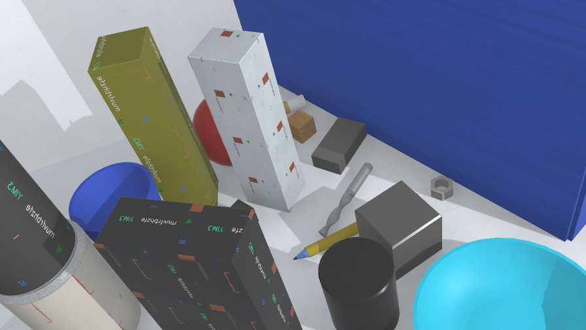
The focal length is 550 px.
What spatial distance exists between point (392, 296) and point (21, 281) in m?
0.25

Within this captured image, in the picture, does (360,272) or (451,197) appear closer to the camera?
(360,272)

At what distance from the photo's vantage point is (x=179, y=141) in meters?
0.46

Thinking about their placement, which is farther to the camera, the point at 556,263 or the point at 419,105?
the point at 419,105

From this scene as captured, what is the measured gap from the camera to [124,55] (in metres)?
0.41

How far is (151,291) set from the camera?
1.155 ft

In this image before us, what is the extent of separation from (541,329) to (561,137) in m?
0.14

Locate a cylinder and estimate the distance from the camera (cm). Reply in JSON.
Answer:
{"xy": [360, 285], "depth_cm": 37.9}

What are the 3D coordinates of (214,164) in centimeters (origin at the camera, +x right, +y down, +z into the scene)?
(-8.4, 0.0, 58.5)

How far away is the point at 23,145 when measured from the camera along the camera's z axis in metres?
0.77

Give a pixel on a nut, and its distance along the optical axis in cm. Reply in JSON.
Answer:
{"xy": [441, 183], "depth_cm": 50.3}

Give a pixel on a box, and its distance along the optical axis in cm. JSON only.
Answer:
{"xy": [249, 115], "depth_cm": 43.3}

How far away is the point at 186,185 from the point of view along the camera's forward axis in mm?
504

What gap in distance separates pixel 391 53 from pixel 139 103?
20.9 centimetres

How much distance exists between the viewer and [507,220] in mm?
468

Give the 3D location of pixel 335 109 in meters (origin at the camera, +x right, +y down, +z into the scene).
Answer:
(0.045, -0.060, 0.589)

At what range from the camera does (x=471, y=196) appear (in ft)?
1.62

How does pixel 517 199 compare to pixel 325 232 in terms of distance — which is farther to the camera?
pixel 325 232

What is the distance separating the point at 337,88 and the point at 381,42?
0.10m

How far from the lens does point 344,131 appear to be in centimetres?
55.6
